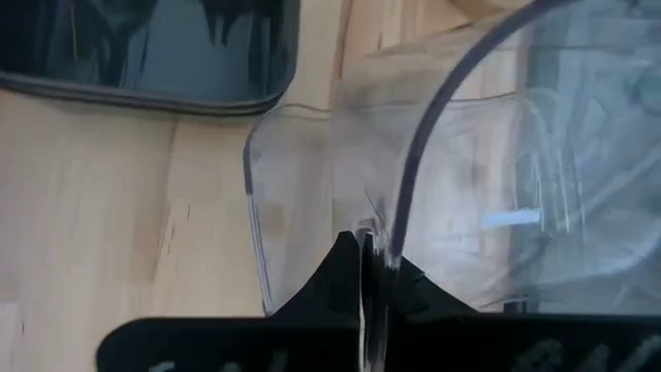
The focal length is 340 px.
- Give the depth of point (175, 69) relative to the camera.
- 0.294 m, roughly.
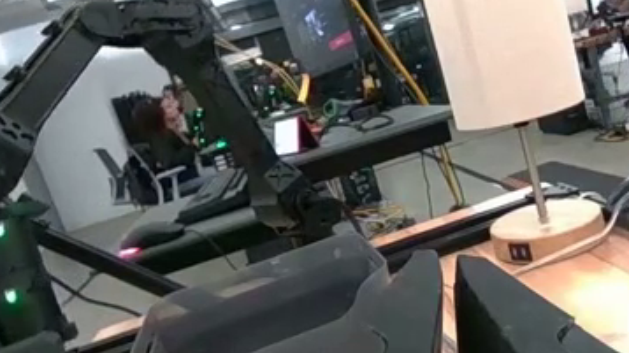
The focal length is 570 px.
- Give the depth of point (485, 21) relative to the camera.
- 0.607 m, roughly.
